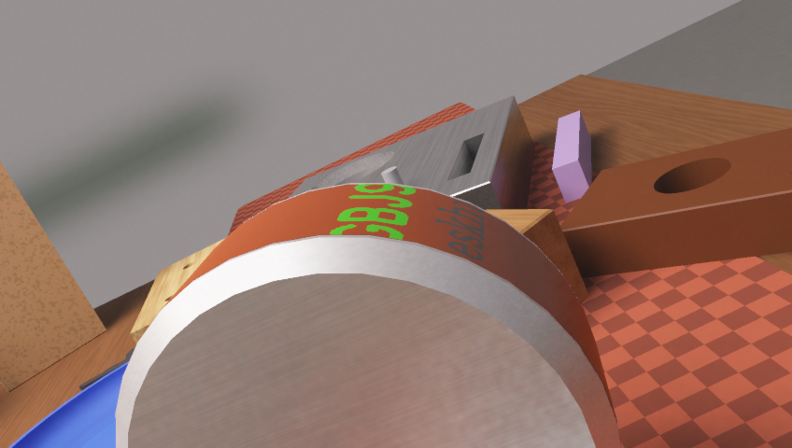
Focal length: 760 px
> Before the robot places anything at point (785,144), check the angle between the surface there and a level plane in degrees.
0
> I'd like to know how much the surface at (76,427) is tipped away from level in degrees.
33
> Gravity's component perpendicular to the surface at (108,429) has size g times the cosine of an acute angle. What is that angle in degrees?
2
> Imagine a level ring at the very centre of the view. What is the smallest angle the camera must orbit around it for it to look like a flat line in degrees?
16
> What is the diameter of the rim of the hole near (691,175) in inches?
0.9
